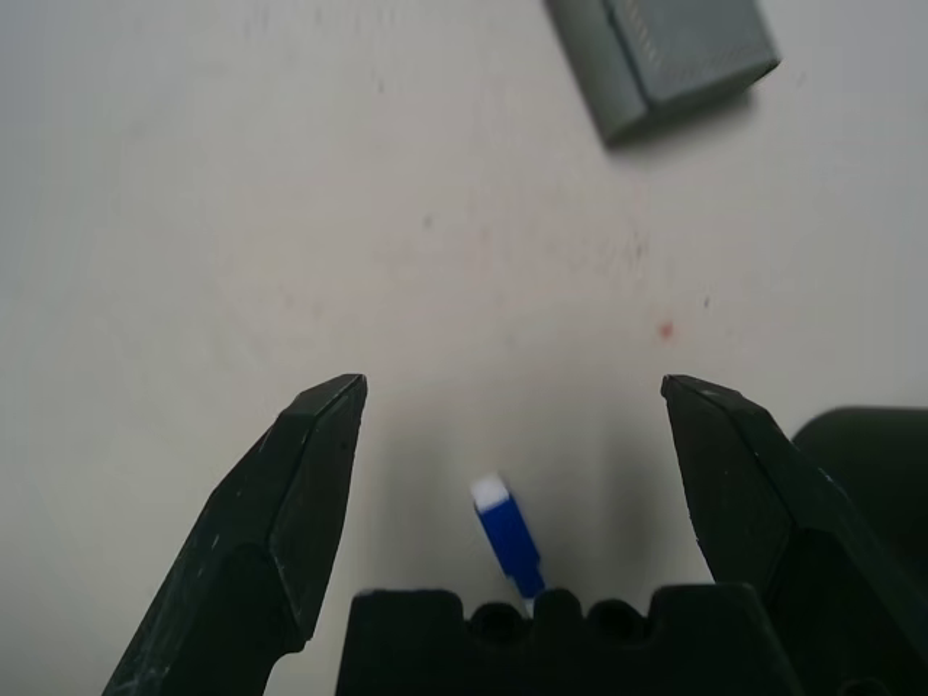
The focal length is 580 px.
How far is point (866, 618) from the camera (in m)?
0.067
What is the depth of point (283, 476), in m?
0.085
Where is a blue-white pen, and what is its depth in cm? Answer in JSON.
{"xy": [508, 541], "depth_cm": 18.5}
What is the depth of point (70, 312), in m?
0.172
